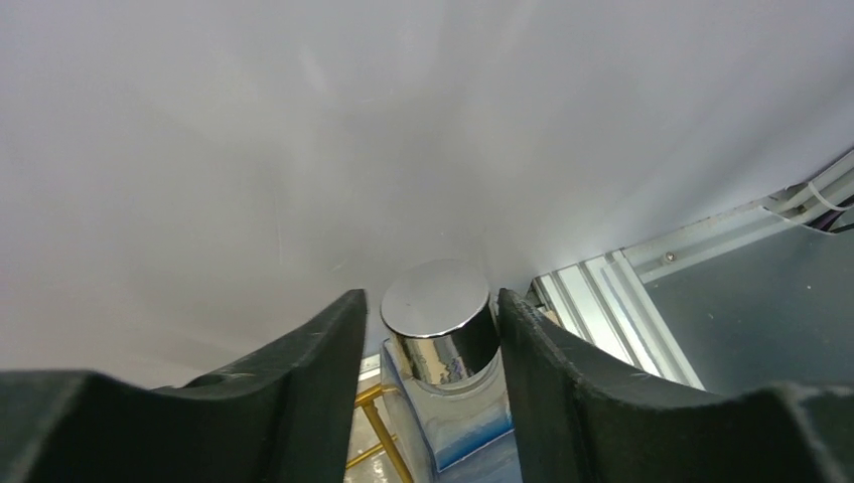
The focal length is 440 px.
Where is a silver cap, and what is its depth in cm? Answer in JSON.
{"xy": [434, 307], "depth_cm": 12.9}
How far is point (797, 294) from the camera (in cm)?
41.0
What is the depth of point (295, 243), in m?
0.232
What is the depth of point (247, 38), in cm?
13.3
